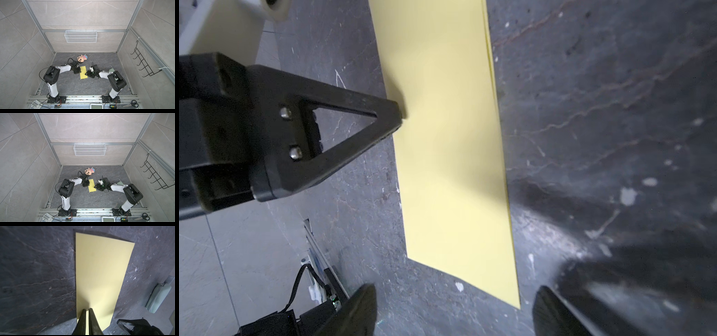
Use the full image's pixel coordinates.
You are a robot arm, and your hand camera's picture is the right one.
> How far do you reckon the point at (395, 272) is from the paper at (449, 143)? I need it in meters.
0.154m
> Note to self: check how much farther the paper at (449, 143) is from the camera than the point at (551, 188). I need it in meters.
0.041m
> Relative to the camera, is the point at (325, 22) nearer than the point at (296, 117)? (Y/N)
N
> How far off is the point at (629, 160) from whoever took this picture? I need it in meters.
0.070m
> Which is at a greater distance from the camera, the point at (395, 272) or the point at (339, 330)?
The point at (395, 272)
